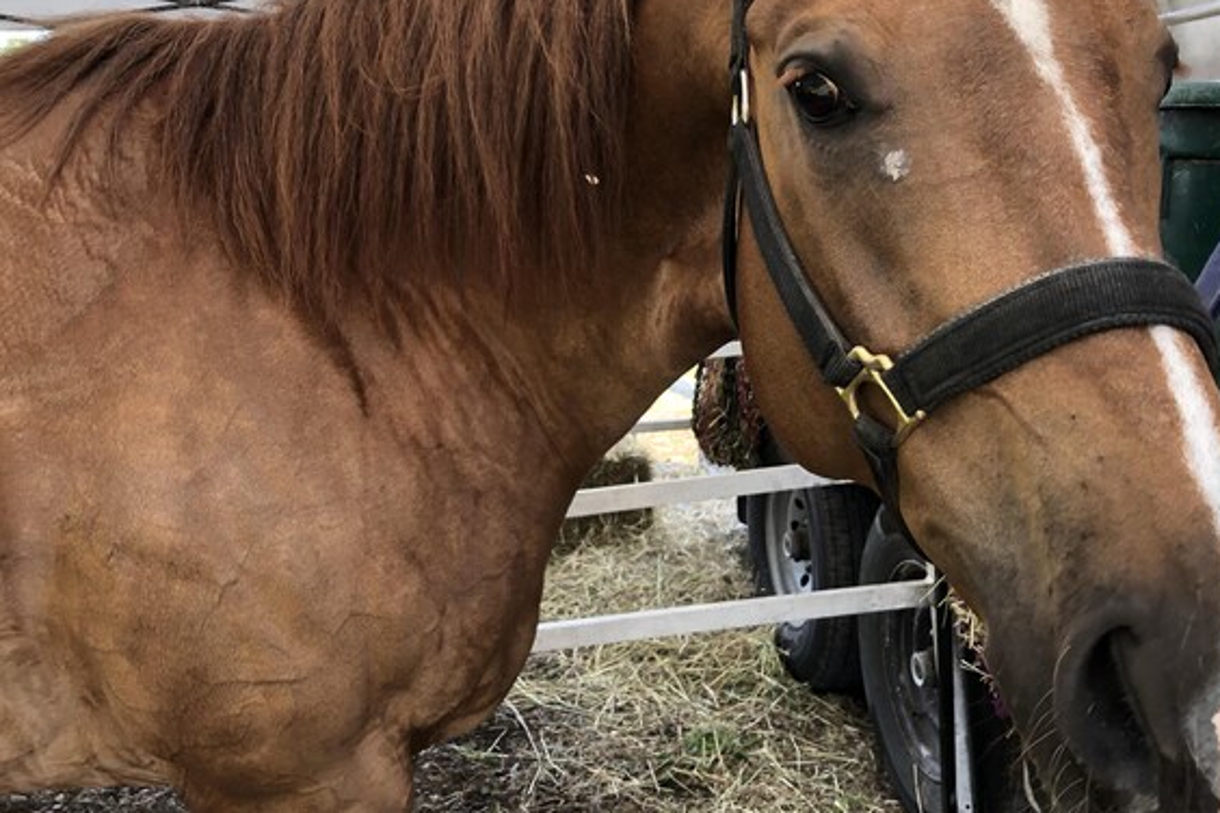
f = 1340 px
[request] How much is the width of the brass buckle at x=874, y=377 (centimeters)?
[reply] 3.9 cm
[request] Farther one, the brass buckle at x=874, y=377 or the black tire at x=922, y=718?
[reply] the black tire
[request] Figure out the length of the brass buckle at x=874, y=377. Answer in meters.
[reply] 0.064 m
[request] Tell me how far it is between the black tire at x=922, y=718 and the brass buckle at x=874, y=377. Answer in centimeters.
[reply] 125.1 cm
